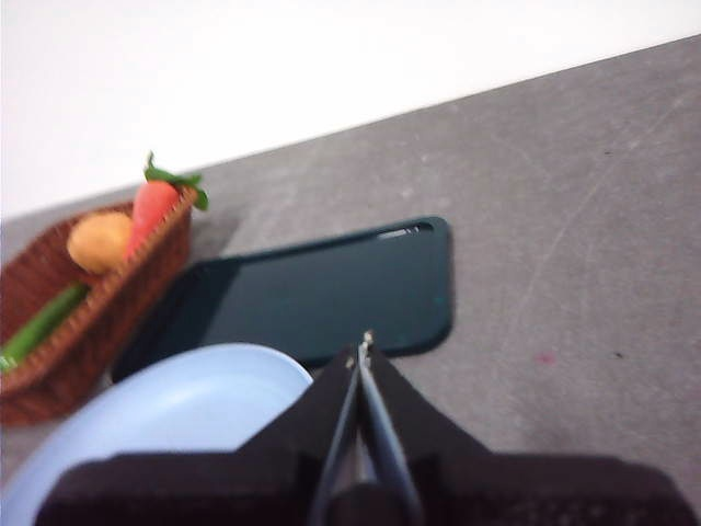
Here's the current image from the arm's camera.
From the camera, the point at (32, 161) is more distant than the point at (276, 304) by forty-five centimetres.
Taking depth into account, the point at (652, 56) and the point at (581, 25) are ten centimetres apart.
The z-distance from the camera to the point at (478, 105) is sixty-five centimetres.
The depth at the point at (581, 25) is sixty-four centimetres.
